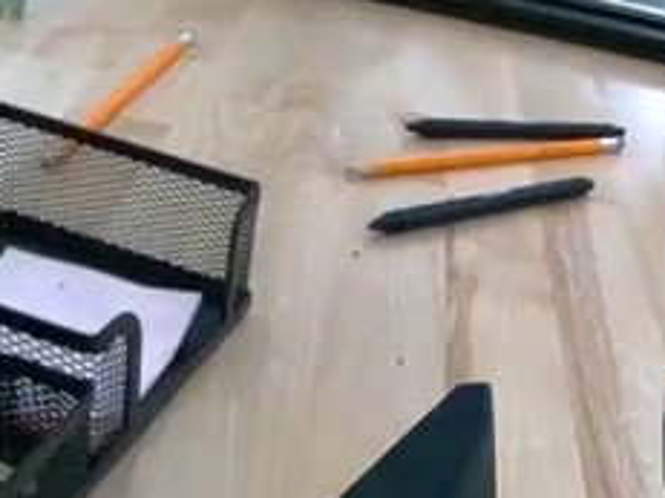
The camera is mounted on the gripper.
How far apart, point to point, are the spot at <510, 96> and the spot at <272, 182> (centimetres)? 21.1 centimetres
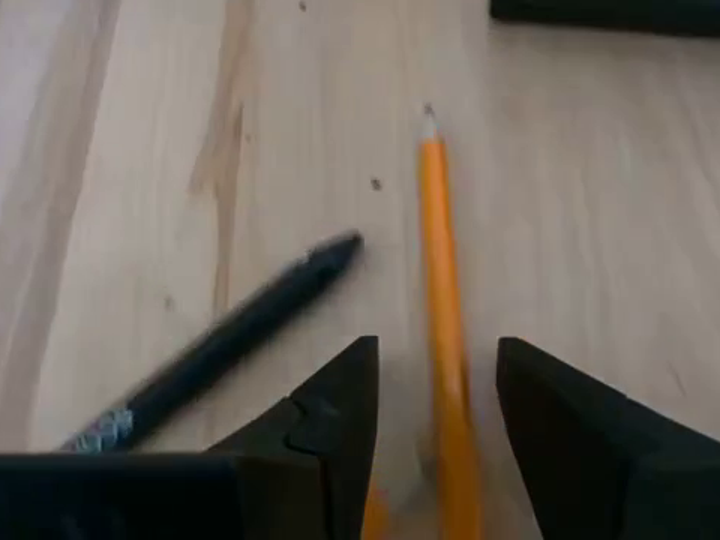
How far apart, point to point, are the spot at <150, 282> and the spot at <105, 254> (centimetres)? 1.7 centimetres
